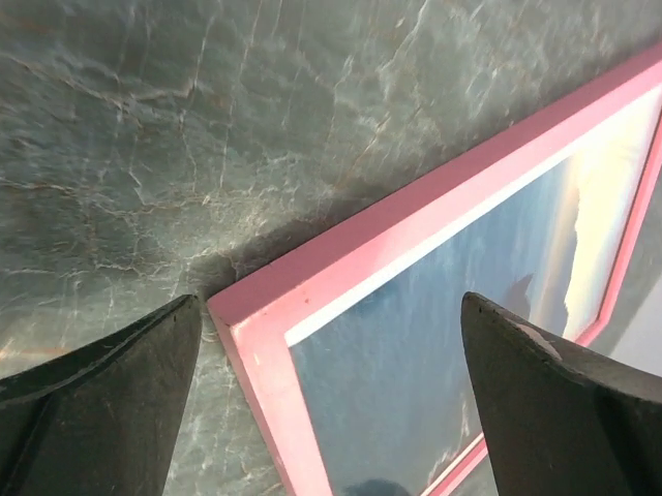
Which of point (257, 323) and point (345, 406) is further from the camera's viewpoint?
point (345, 406)

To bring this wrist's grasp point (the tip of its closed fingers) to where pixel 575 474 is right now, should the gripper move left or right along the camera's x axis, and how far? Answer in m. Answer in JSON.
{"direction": "right", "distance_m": 0.044}

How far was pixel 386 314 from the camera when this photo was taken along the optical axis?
238mm

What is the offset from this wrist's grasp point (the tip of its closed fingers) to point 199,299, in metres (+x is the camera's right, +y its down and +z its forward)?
(-0.051, 0.001, 0.025)

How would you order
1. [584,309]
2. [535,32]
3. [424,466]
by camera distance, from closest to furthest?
[535,32] < [424,466] < [584,309]

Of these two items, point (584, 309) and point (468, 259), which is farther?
point (584, 309)

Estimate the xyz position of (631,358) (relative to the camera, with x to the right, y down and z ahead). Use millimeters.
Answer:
(523, 192, 765)

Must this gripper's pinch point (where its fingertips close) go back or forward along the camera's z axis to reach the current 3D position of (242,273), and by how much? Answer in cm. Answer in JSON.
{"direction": "forward", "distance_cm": 3.3}

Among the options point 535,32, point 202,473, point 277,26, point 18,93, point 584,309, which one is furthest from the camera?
point 584,309

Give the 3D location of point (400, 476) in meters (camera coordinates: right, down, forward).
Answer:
(0.054, 0.178, 0.345)

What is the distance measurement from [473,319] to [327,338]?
9.4 cm

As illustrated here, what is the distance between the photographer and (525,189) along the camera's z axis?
0.930ft

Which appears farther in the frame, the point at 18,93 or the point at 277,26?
the point at 277,26

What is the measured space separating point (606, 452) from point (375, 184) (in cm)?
15.7

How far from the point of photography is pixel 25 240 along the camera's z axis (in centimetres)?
12.8

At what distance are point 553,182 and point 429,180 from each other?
0.433 feet

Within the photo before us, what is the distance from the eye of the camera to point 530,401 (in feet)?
0.32

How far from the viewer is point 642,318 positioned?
2.545ft

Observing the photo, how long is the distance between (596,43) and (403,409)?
10.80 inches

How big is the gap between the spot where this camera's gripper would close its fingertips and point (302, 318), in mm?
39

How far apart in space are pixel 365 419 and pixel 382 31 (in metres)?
0.21

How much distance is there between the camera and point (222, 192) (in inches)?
6.37

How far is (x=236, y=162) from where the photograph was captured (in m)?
0.16

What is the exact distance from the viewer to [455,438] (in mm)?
391

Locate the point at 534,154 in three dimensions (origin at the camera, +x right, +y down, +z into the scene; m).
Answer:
(0.117, -0.054, 0.256)

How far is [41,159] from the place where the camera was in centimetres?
12.2

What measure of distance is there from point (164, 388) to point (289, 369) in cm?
8.1
